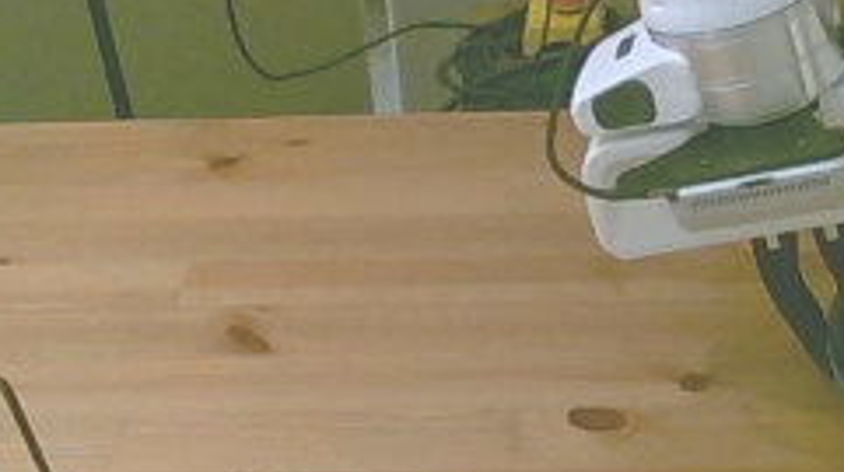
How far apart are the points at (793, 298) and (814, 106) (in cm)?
11.6
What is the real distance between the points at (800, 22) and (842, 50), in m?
0.035
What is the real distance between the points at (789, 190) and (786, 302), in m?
0.072
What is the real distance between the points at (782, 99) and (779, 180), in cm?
6.0
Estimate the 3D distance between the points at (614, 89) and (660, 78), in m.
0.025
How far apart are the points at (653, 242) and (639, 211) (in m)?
0.019
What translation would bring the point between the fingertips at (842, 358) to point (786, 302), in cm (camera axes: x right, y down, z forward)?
-3.4, -3.1, -2.5
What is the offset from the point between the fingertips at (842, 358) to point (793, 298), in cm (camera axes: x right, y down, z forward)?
-3.1, -3.3, -2.7
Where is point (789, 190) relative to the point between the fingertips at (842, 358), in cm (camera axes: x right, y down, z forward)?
-4.1, -8.8, -6.9
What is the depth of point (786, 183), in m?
0.656
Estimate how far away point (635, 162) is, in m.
0.671
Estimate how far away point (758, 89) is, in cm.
60.4
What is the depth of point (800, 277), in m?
0.692
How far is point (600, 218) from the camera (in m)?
0.686
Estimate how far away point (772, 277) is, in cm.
69.6
